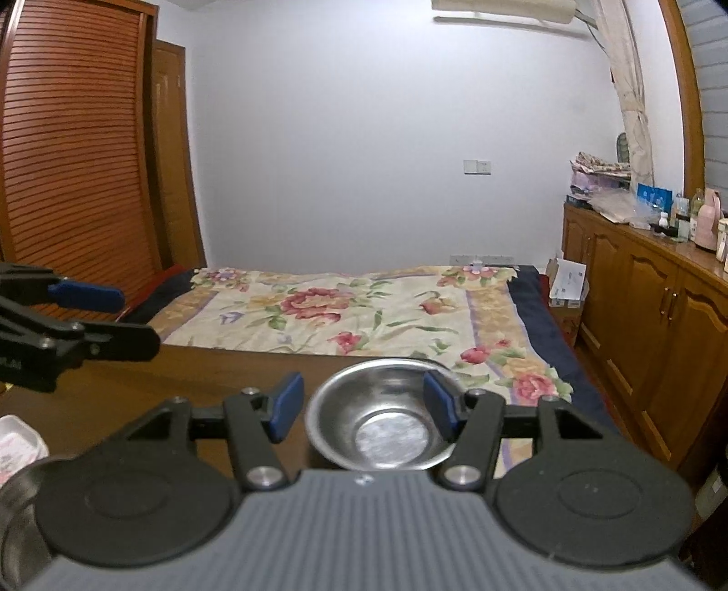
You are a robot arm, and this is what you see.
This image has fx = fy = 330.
Q1. Does the gap between the lens and point (629, 315) exceed 50cm? Answer in JSON.
A1. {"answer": true}

Q2. Identify whichever of the steel bowl at (381, 411) and point (467, 471) lies farther from the camera. Answer in JSON.
A2. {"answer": "steel bowl at (381, 411)"}

Q3. camera to the bed at (364, 309) distance pls
Answer in cm. Answer in JSON.
A3. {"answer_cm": 114.1}

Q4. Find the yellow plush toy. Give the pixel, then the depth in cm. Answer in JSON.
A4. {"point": null, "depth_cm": null}

